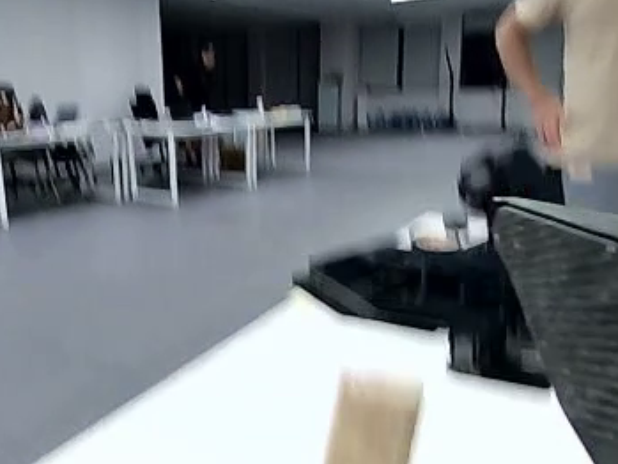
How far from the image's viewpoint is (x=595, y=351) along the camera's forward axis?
73 millimetres

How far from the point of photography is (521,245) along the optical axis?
90mm

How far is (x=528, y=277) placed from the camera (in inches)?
3.48

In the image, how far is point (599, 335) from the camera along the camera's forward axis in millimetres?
72

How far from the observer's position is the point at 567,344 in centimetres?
7.9
